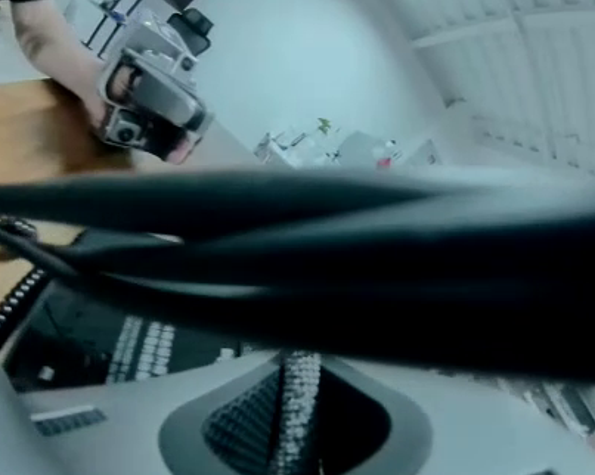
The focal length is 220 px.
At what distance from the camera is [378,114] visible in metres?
2.317

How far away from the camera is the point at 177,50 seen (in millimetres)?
193

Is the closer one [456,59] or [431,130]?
[456,59]

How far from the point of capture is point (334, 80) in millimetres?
2105

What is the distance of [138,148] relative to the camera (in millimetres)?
228

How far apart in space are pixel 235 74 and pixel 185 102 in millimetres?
2454

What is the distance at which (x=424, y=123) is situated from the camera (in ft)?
7.935

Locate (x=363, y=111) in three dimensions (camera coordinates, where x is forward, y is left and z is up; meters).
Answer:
(2.287, -0.759, 1.453)

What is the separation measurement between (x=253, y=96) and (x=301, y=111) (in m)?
0.543

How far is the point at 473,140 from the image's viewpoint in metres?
2.583

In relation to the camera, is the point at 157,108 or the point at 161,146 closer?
the point at 157,108

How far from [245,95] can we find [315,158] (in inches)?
49.29

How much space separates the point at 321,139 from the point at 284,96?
0.733m

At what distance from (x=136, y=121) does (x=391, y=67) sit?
9.655 feet

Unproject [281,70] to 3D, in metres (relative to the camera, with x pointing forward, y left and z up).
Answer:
(1.997, 0.179, 1.755)

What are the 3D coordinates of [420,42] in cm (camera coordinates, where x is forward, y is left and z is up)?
(185.7, -140.7, 226.8)

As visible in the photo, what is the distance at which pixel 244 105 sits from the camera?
83.11 inches

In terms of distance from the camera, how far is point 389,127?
2.399 metres

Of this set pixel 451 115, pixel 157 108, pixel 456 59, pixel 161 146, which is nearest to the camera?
pixel 157 108

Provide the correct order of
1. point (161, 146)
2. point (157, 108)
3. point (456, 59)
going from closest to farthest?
1. point (157, 108)
2. point (161, 146)
3. point (456, 59)

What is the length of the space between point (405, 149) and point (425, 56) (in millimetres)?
1240

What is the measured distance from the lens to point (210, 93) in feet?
6.571

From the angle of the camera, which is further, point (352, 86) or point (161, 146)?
point (352, 86)
